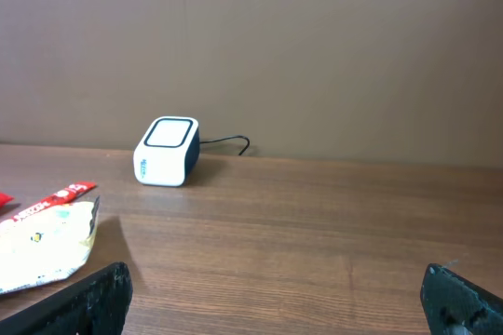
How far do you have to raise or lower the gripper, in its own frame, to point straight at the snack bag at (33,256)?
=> 5.6 inches down.
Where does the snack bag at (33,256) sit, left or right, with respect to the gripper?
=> Left.
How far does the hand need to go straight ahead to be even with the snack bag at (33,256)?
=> 6.6 inches.
